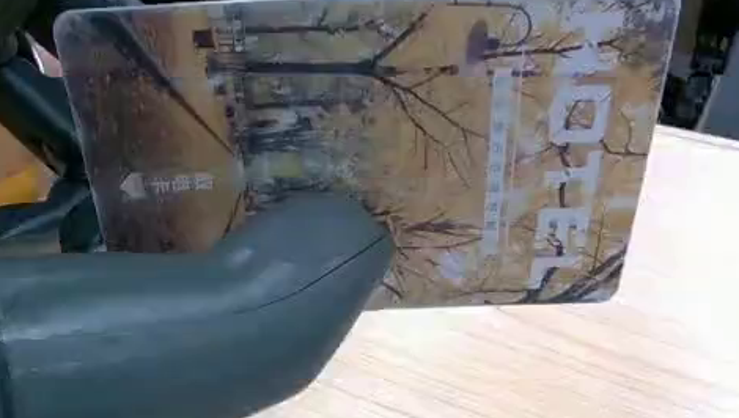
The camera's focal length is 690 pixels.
Input: Let me check the distance from the surface at (676, 359) to the surface at (656, 187). Answer in inches. Answer in JSON.
Output: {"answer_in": 6.3}
Input: How far is the surface at (672, 365) from where the picture was taken in inches? Answer in JSON.
Output: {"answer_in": 10.7}
Input: Depth-wise, which is further back, the surface at (656, 187) or the surface at (676, 359)? Answer in JSON.
Output: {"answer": "surface at (656, 187)"}
Input: Determine the distance from the surface at (650, 376) to the surface at (672, 365). Answer in inches. Answer in JSON.
Output: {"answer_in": 0.5}
Input: If I drew a straight line from the surface at (698, 10) to the surface at (647, 308), how long would it be in inches? Answer in JSON.
Output: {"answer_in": 76.1}
Input: How far off is the surface at (648, 305) from whoever took this picture in inches? Answer in JSON.
Output: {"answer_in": 12.1}
